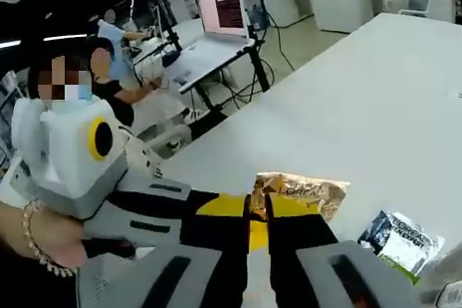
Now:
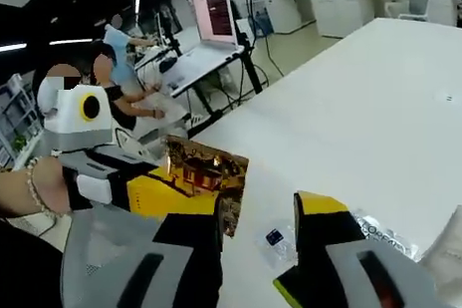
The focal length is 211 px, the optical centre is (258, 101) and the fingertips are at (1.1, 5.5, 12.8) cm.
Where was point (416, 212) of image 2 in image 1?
[439, 207]
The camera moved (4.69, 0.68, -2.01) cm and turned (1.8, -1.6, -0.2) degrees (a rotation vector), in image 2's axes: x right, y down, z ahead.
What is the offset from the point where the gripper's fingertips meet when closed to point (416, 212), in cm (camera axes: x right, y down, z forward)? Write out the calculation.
In image 1: (439, 207)
Lens distortion: too large to triangulate
Depth by eye ≈ 20.4 cm
Right of the camera ≈ 22.3 cm
Down from the camera ≈ 15.7 cm
Offset = (right, down, depth) - fingertips = (22.3, 15.7, 20.4) - (1.1, 5.5, 12.8) = (21.2, 10.2, 7.6) cm
Is that point where the fingertips would close? no
